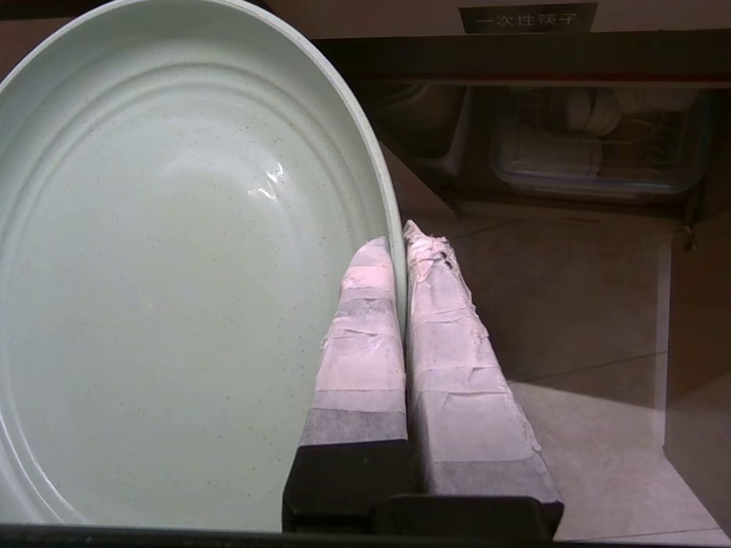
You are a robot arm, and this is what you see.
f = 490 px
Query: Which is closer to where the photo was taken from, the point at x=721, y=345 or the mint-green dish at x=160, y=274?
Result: the mint-green dish at x=160, y=274
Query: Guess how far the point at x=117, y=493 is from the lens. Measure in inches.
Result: approximately 6.7in
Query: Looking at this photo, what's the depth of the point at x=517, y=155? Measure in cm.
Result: approximately 77.2cm
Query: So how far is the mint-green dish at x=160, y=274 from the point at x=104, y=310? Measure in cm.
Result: approximately 2.7cm
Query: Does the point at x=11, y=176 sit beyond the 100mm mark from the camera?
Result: yep
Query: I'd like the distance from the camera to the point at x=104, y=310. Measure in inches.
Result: approximately 7.1in
